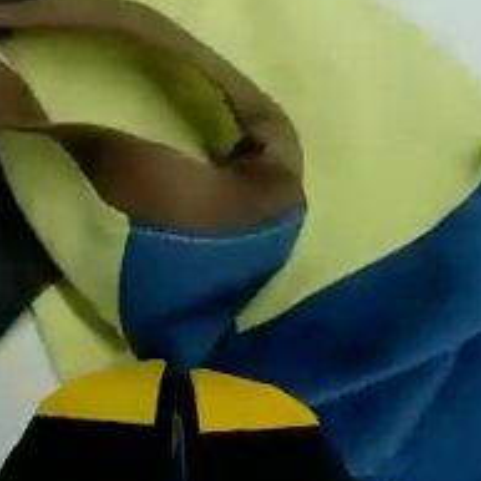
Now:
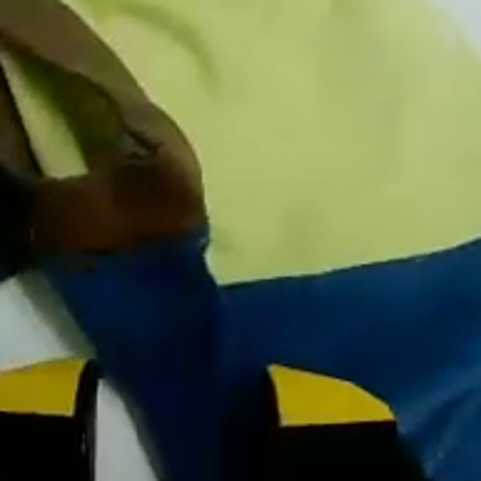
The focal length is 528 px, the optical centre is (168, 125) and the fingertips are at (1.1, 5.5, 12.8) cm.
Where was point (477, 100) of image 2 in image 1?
[421, 73]
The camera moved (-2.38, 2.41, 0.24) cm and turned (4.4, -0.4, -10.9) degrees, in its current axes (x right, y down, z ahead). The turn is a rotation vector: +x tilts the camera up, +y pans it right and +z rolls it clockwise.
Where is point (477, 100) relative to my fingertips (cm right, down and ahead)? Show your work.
Match in image 1: (421, 73)
Lens distortion: large, but it mostly cancels out here
Corrected for the turn = (421, 73) rotated by (-4.4, 0.4, 10.9) degrees = (427, 163)
Shift in y = 163 - 100 = 63 px
Pixels from centre = 163 - 125 = 38 px
Depth = (focal length · move down - pixels from centre · move ahead) / shift = (528 · 2.41 - 38 · 0.24) / 63 = (1272.48 - 9.12) / 63 = 1263.36 / 63 = 20.1 cm
Right of the camera ≈ 13.4 cm
Down from the camera ≈ -1.1 cm
From the fingertips = (right, down, depth) - fingertips = (13.4, -1.1, 20.1) - (1.1, 5.5, 12.8) = (12.3, -6.6, 7.3) cm
Between the fingers? no
